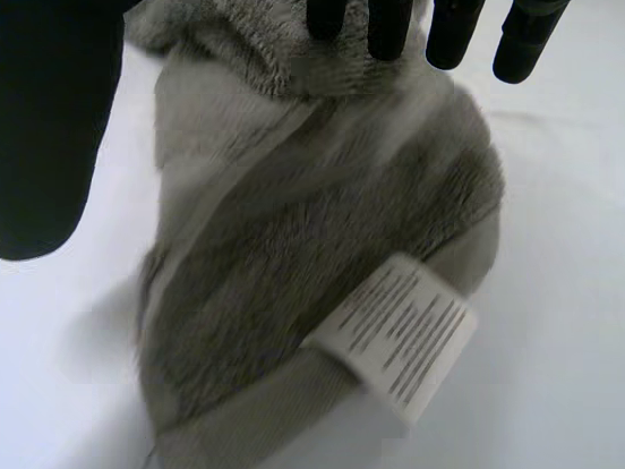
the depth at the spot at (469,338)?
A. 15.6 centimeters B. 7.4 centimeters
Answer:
A.
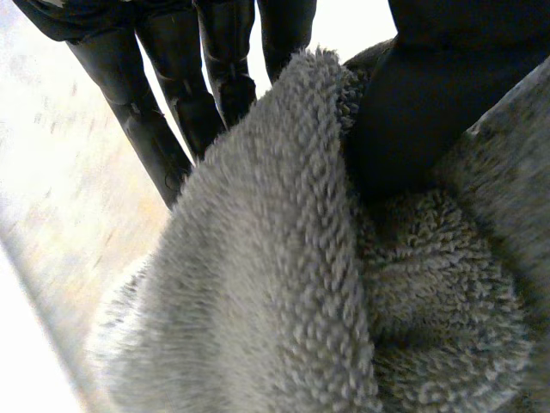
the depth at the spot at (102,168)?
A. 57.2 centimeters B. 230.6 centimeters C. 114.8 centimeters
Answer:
A.
